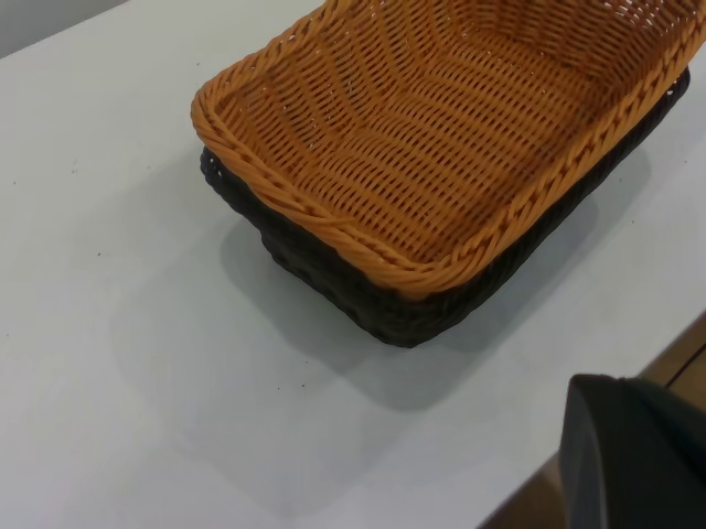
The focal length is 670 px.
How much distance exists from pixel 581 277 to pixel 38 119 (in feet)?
1.54

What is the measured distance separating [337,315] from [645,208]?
0.23m

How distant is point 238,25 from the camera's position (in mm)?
655

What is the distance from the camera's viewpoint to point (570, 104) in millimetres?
480

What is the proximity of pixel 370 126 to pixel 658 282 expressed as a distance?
220 mm

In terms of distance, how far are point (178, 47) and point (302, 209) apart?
15.14 inches

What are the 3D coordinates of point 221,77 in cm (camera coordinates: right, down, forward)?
(-7.9, -11.1, 38.7)

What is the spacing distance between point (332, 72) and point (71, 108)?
27.5cm

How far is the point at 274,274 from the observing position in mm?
464

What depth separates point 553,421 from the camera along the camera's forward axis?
1.274ft

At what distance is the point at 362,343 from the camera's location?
16.74 inches

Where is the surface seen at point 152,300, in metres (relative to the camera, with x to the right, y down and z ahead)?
(-0.140, 0.019, 0.459)

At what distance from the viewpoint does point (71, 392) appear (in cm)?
42.1

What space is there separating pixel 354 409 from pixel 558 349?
0.13 metres

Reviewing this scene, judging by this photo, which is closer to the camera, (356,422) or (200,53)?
(356,422)

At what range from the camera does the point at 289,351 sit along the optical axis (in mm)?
428

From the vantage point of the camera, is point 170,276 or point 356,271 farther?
point 170,276

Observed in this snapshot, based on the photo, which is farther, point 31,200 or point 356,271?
point 31,200

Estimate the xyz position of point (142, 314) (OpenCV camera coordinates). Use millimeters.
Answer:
(-145, 28, 452)

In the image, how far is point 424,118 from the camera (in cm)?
48.1

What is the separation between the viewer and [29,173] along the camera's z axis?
0.55 metres
